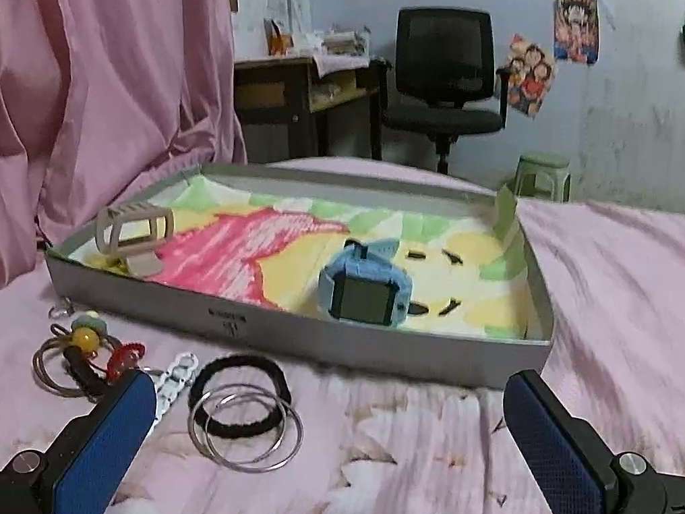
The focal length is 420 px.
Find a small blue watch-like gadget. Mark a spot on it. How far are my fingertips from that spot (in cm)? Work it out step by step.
Where the fingertips would meet: pixel (329, 368), depth ≈ 12.9 cm
Small blue watch-like gadget: pixel (362, 288), depth ≈ 23.7 cm
Forward = object depth - fingertip depth = 23.7 - 12.9 = 10.8 cm
Right of the fingertips ≈ 2.0 cm
Down from the fingertips ≈ -1.7 cm
Total distance = √(forward² + right² + down²) = √(10.8² + 2.0² + (-1.7)²) = 11.1 cm
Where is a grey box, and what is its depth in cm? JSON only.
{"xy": [463, 361], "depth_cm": 20.1}
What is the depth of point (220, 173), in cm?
46.3
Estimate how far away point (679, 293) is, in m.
0.276
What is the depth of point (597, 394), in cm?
18.3
